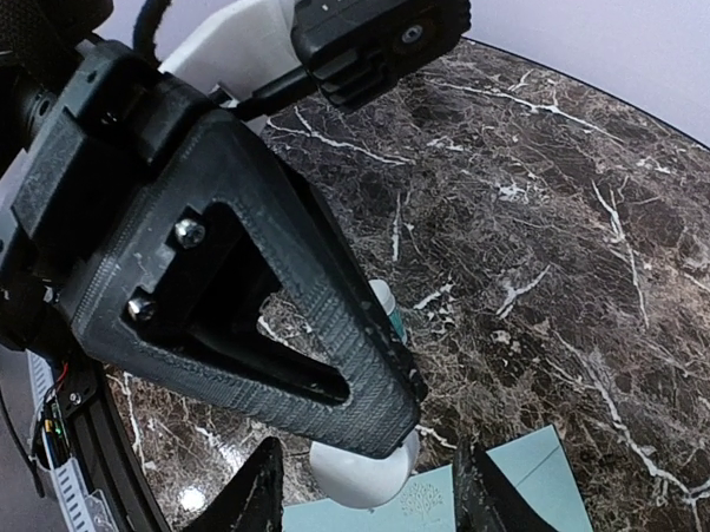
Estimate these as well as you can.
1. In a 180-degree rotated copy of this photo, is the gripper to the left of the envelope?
No.
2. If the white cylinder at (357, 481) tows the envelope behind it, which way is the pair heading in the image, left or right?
Left.
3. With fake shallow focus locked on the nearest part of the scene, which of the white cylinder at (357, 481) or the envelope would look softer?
The envelope.
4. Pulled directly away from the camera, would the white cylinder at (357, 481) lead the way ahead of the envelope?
No.
